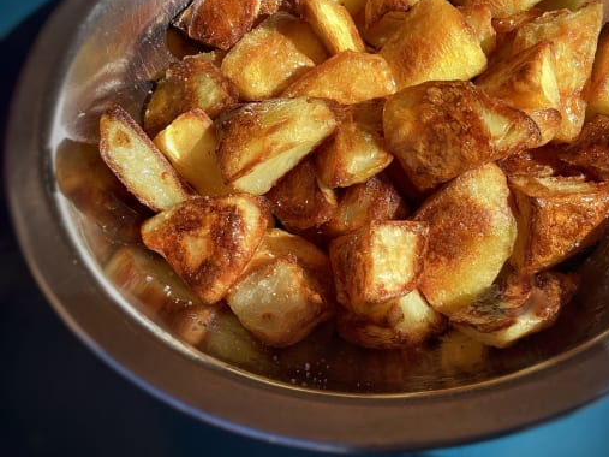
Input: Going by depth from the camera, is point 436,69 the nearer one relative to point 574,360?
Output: No.
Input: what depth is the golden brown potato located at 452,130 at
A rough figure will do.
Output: Around 35 cm.
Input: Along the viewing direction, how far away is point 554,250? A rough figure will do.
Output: 36 cm from the camera.
